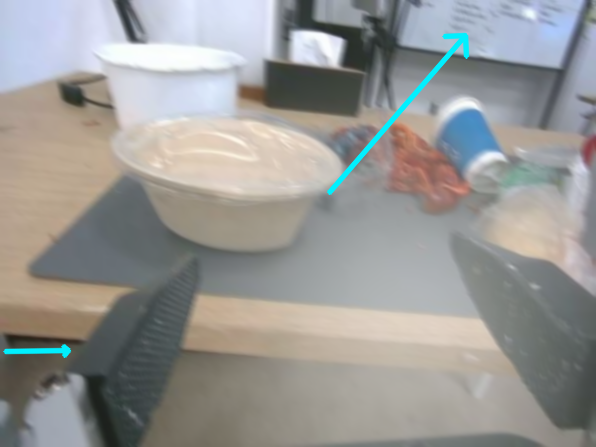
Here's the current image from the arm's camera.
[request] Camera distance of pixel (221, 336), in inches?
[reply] 8.9
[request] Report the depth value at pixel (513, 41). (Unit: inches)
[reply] 92.5
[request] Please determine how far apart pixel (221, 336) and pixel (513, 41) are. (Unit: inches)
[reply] 117.7
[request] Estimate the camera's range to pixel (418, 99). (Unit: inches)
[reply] 104.7
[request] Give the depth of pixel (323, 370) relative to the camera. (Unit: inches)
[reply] 45.2
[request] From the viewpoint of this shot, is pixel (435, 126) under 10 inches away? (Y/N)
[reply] N.
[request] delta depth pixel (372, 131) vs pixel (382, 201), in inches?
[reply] 3.1
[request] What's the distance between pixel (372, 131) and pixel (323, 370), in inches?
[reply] 33.5
